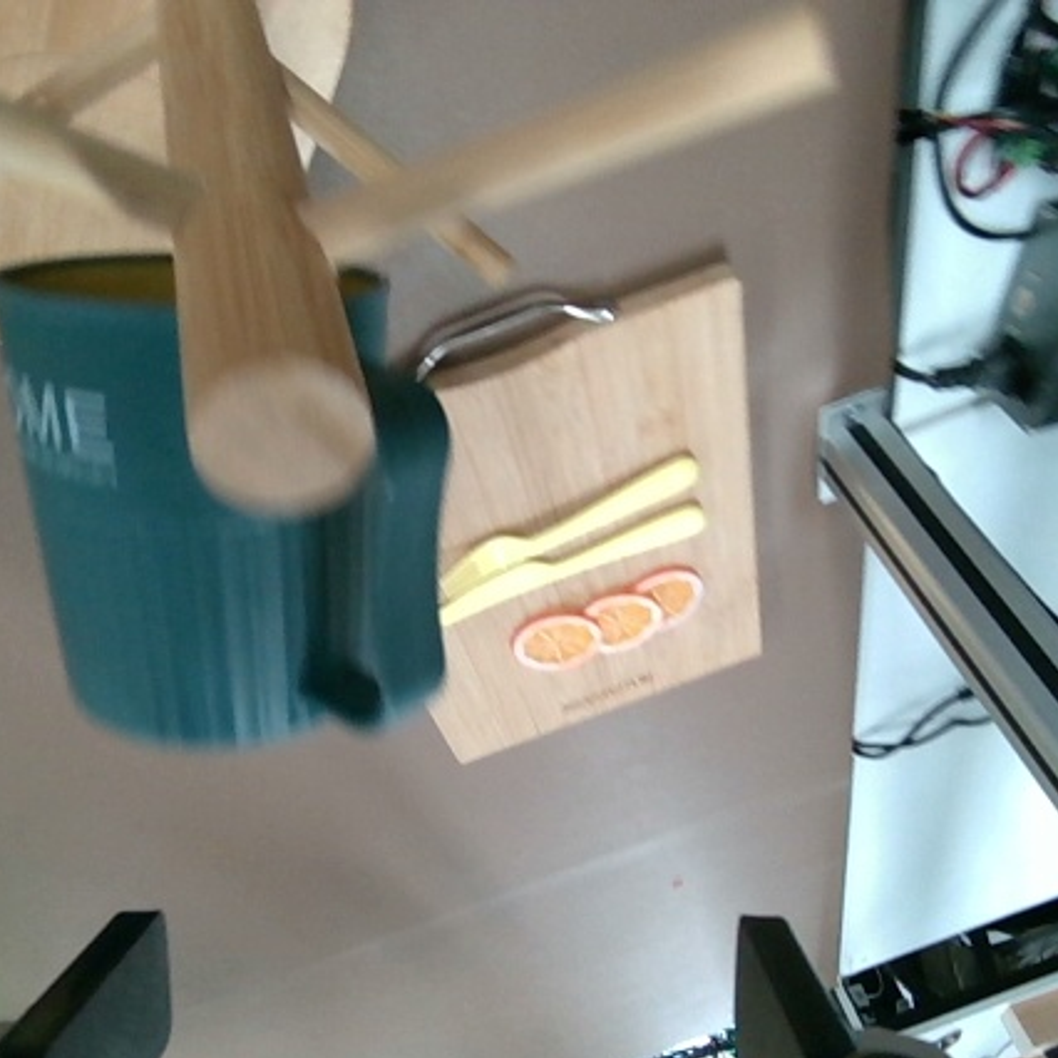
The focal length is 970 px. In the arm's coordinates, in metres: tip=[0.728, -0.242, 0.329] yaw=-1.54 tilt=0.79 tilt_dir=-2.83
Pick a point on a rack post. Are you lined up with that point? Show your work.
Rack post: pixel (244, 247)
Spot straight below the gripper: (247, 170)
Gap right in the image ≈ -0.006 m
Gap up in the image ≈ 0.097 m (measured parallel to the ground, though from here the point appears below the landing spot)
Image right, in the arm's axes = (cos(yaw), sin(yaw)) = (cos(-1.54), sin(-1.54)) = (0.031, -1.000)
Image up, in the arm's axes = (-sin(yaw), cos(yaw)) = (1.000, 0.031)
Move = gap right × image right + gap up × image up = -0.006 × (0.031, -1.000) + 0.097 × (1.000, 0.031) = (0.097, 0.009) m
Goal = tip + move = (0.728, -0.242) + (0.097, 0.009) = (0.825, -0.233) m
Distance to move = √(0.097² + 0.009²) = 0.097 m
Lined up (within 0.02 m)? 0.097 ≥ 0.02, so no
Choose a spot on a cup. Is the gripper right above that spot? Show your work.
Cup: pixel (194, 560)
Spot straight below the gripper: (247, 170)
Gap right in the image ≈ -0.026 m
Gap up in the image ≈ 0.047 m (measured parallel to the ground, though from here the point appears below the landing spot)
Image right, in the arm's axes = (cos(yaw), sin(yaw)) = (cos(-1.54), sin(-1.54)) = (0.031, -1.000)
Image up, in the arm's axes = (-sin(yaw), cos(yaw)) = (1.000, 0.031)
Move = gap right × image right + gap up × image up = -0.026 × (0.031, -1.000) + 0.047 × (1.000, 0.031) = (0.046, 0.027) m
Goal = tip + move = (0.728, -0.242) + (0.046, 0.027) = (0.774, -0.215) m
Distance to move = √(0.046² + 0.027²) = 0.053 m
Lined up (within 0.02 m)? 0.053 ≥ 0.02, so no
